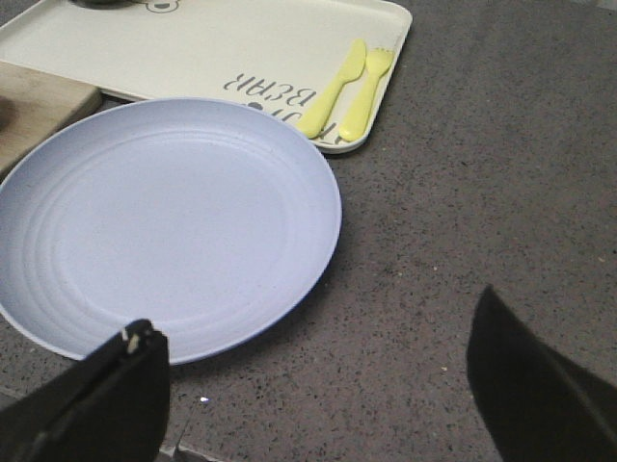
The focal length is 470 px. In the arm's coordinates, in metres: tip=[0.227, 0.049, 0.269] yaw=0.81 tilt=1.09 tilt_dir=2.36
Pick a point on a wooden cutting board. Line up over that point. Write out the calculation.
Wooden cutting board: pixel (40, 101)
Where the gripper would land: below the image
Error right in the image ≈ -0.219 m
Error up in the image ≈ 0.285 m
Image right, in the arm's axes = (cos(yaw), sin(yaw)) = (cos(0.81), sin(0.81)) = (0.689, 0.724)
Image up, in the arm's axes = (-sin(yaw), cos(yaw)) = (-0.724, 0.689)
Move = error right * image right + error up * image up = -0.219 * (0.689, 0.724) + 0.285 * (-0.724, 0.689) = (-0.357, 0.038) m
Goal = tip + move = (0.227, 0.049) + (-0.357, 0.038) = (-0.130, 0.087) m
Distance to move = sqrt((-0.357)^2 + 0.038^2) = 0.359 m
Lined up before the move (within 0.02 m)? 0.359 >= 0.02, so no
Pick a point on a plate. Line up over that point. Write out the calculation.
Plate: pixel (185, 214)
Where the gripper would land: below the image
Error right in the image ≈ -0.085 m
Error up in the image ≈ 0.180 m
Image right, in the arm's axes = (cos(yaw), sin(yaw)) = (cos(0.81), sin(0.81)) = (0.689, 0.724)
Image up, in the arm's axes = (-sin(yaw), cos(yaw)) = (-0.724, 0.689)
Move = error right * image right + error up * image up = -0.085 * (0.689, 0.724) + 0.180 * (-0.724, 0.689) = (-0.189, 0.062) m
Goal = tip + move = (0.227, 0.049) + (-0.189, 0.062) = (0.038, 0.111) m
Distance to move = sqrt((-0.189)^2 + 0.062^2) = 0.199 m
Lined up before the move (within 0.02 m)? 0.199 >= 0.02, so no
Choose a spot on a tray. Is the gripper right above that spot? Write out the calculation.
Tray: pixel (266, 55)
Where the gripper would land: below the image
Error right in the image ≈ -0.038 m
Error up in the image ≈ 0.392 m
Image right, in the arm's axes = (cos(yaw), sin(yaw)) = (cos(0.81), sin(0.81)) = (0.689, 0.724)
Image up, in the arm's axes = (-sin(yaw), cos(yaw)) = (-0.724, 0.689)
Move = error right * image right + error up * image up = -0.038 * (0.689, 0.724) + 0.392 * (-0.724, 0.689) = (-0.310, 0.243) m
Goal = tip + move = (0.227, 0.049) + (-0.310, 0.243) = (-0.083, 0.292) m
Distance to move = sqrt((-0.310)^2 + 0.243^2) = 0.394 m
Lined up (within 0.02 m)? 0.394 >= 0.02, so no
